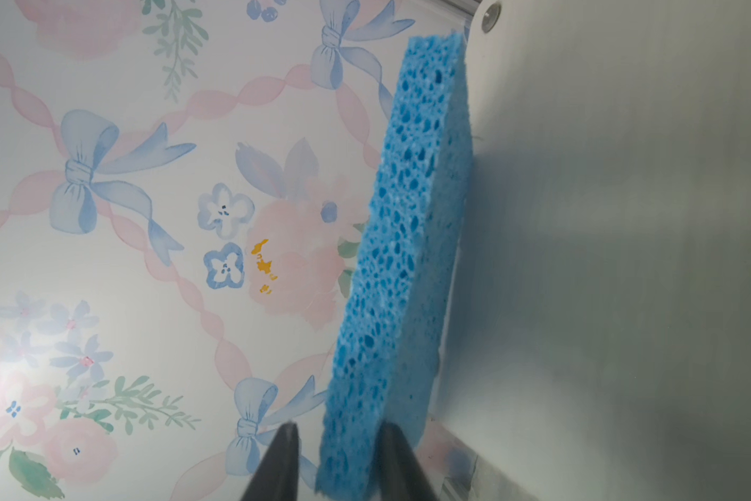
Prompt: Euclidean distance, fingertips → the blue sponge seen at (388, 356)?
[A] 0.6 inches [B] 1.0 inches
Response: [B]

